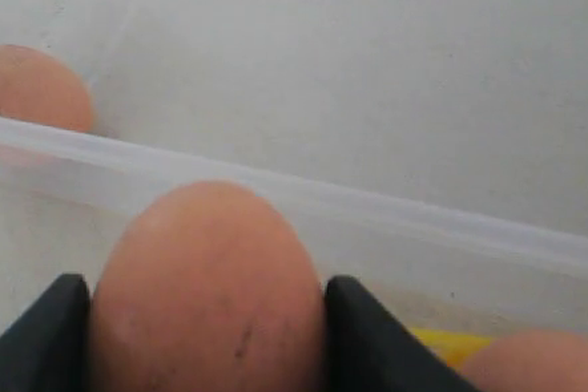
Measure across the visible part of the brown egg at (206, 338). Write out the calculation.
True span: about 3.6 cm
Opposite edges: (89, 338), (325, 338)
Span in the image = 325 - 89 = 236 px
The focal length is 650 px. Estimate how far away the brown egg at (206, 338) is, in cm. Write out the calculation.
Distance from the camera = focal length * true span / span in the image = 650 * 3.6 / 236 = 9.9 cm
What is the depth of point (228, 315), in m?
0.094
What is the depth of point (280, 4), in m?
0.264
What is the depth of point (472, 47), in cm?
22.6
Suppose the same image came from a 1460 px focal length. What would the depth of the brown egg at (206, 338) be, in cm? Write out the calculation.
Distance from the camera = focal length * true span / span in the image = 1460 * 3.6 / 236 = 22.3 cm
